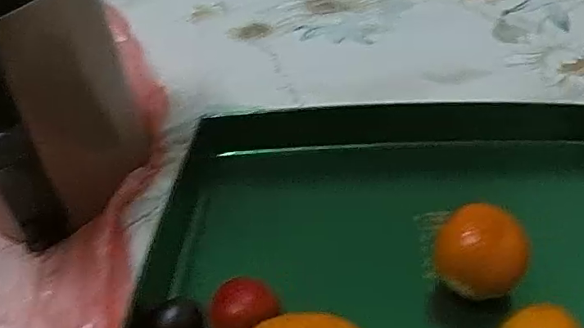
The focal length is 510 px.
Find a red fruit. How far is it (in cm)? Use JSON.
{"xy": [240, 303], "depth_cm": 21.4}
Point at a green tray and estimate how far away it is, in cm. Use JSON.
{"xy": [326, 204], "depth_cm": 29.9}
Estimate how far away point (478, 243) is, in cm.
21.5
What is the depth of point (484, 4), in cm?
49.8
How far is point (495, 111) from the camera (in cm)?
31.7
